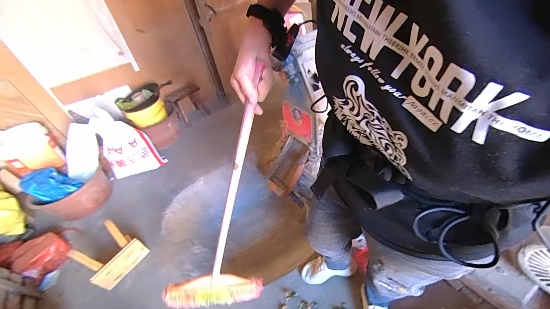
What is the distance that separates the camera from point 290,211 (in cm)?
177.9

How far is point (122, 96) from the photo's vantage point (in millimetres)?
2102

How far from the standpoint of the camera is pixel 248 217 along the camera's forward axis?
1.731 meters

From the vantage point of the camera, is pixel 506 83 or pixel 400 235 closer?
pixel 506 83

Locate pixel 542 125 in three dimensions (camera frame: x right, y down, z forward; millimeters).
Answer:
(147, -16, 128)

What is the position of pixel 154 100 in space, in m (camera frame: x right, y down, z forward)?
(-1.025, -0.464, 1.986)

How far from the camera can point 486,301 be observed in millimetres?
851

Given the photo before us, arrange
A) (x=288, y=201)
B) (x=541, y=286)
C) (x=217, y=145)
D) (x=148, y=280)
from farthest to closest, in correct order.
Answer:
1. (x=217, y=145)
2. (x=288, y=201)
3. (x=148, y=280)
4. (x=541, y=286)

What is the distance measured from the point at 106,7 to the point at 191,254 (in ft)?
7.287

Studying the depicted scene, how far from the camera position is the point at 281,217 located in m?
1.741

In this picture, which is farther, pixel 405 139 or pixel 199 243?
pixel 199 243

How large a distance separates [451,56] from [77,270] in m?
1.856

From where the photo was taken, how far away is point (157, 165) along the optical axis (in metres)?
1.903

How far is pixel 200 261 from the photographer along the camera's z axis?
1.340 meters

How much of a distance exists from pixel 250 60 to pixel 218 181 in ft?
4.946

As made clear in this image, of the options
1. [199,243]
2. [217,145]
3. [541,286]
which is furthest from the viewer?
[217,145]

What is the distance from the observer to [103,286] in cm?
113.5

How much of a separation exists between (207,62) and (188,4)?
1.831 feet

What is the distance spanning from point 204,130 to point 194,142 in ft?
0.618

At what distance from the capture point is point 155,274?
1.214 meters

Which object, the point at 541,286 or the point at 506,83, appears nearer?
the point at 506,83

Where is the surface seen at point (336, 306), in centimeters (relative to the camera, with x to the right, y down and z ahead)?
(25.6, 63.0, 96.4)

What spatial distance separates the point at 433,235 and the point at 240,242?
147.6cm
